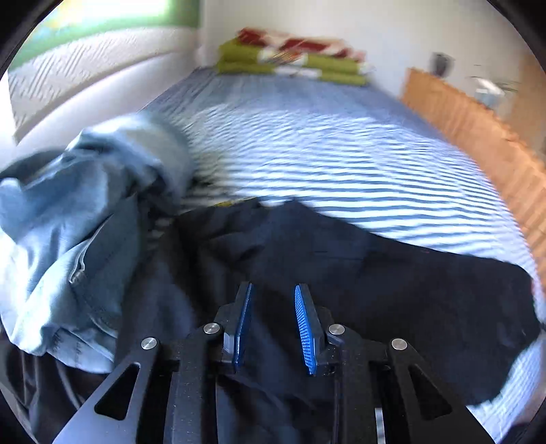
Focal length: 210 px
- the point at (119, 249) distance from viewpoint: 173 millimetres
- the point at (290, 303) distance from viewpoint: 204 millimetres
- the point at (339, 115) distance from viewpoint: 582 millimetres
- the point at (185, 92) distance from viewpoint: 770 millimetres
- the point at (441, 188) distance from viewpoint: 380 millimetres
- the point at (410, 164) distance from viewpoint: 422 millimetres
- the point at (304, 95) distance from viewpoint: 721 millimetres
